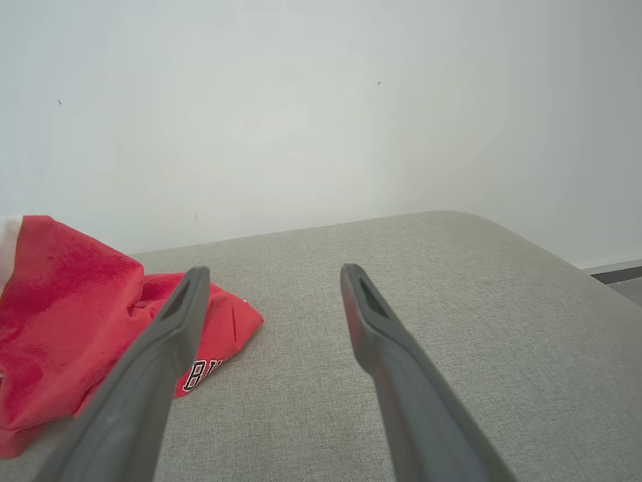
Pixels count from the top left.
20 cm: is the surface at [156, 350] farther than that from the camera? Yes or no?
no
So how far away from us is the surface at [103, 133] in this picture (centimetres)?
57.4 cm
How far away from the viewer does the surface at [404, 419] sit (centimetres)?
6.3 cm
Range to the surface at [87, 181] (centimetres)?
59.7 cm
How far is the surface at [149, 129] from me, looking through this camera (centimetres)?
58.7 cm
